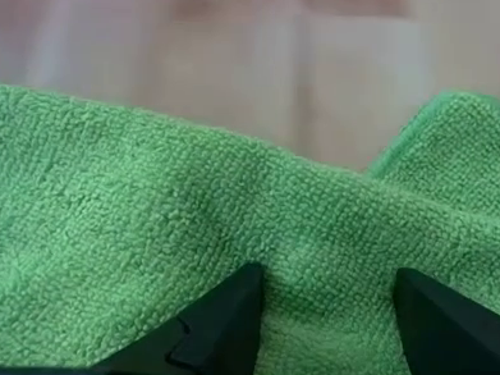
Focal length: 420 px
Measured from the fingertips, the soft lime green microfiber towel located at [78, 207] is 6.9cm away.
